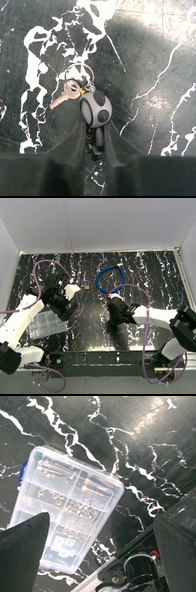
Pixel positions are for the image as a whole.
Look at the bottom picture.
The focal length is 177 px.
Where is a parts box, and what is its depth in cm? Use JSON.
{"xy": [68, 506], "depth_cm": 26.8}
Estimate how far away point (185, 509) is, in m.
0.33
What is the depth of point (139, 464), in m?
0.28
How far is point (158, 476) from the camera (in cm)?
29.0
